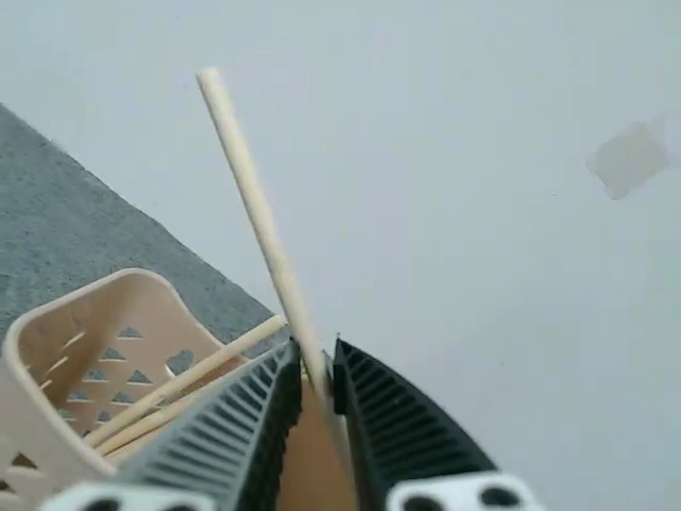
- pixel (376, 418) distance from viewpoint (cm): 9
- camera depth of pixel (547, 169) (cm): 47
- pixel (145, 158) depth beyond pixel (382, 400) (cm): 33
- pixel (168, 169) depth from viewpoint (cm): 43
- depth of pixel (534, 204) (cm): 48
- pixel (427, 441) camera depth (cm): 9
